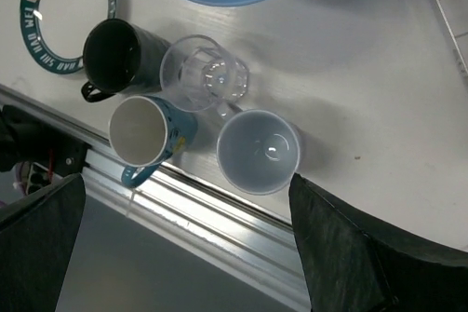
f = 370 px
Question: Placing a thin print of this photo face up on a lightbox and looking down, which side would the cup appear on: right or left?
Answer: left

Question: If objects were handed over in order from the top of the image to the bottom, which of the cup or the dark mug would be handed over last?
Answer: the cup

